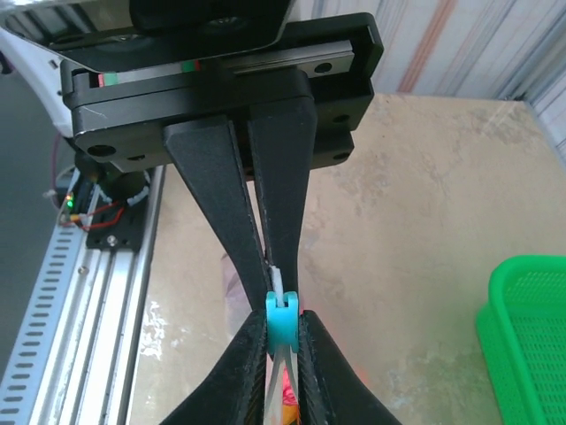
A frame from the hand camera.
Is the silver slotted rail located at 98,302 in front of the spot at 541,71, as seen from the camera? True or false?
true
How far is the spot at 237,355 from the spot at 96,93?
8.3 centimeters
Does the spot at 96,93 sit beyond the 20 centimeters mark from the camera? True or false?
false
